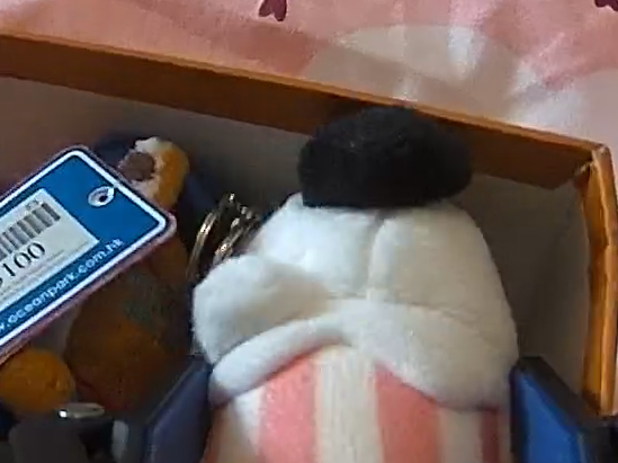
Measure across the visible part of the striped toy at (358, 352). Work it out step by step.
Real span ≈ 5.3 cm
Endpoints: (198, 347), (516, 358)
Span in pixels = √((516 − 198)² + (358 − 347)²) = 318 px
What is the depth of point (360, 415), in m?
0.12
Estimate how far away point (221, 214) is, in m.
0.20
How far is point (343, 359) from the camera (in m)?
0.13
